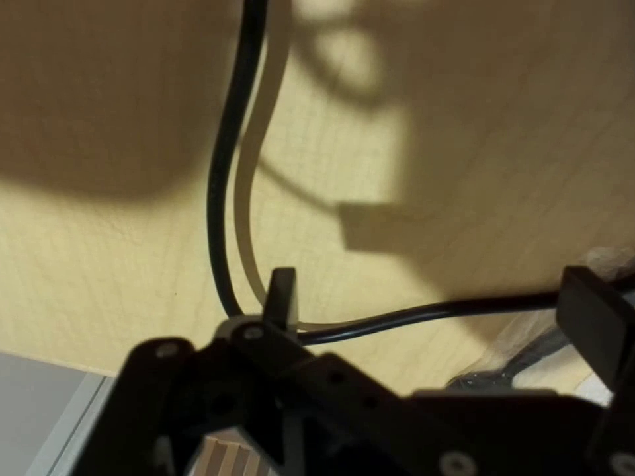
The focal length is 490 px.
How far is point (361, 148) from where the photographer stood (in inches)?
7.82

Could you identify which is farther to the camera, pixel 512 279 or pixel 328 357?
pixel 512 279

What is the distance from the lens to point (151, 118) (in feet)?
0.687

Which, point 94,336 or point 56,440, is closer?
point 94,336

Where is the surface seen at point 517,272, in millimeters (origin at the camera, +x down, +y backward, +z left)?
(16, -226, -95)

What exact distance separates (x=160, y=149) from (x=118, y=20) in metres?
0.055

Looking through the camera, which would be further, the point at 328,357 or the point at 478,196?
the point at 478,196

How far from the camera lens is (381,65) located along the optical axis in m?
0.175

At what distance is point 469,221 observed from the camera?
21.2cm

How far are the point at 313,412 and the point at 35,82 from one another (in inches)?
7.63

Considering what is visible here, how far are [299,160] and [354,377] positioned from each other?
0.132m

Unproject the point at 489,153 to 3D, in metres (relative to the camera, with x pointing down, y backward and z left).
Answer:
(-0.034, -0.189, -0.068)

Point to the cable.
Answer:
[220, 192]

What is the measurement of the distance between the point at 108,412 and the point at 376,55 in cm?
14.0

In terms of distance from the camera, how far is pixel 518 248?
0.711ft

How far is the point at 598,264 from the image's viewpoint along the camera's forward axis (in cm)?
21.3

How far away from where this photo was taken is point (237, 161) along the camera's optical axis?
0.706 ft

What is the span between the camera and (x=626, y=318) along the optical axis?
0.122m
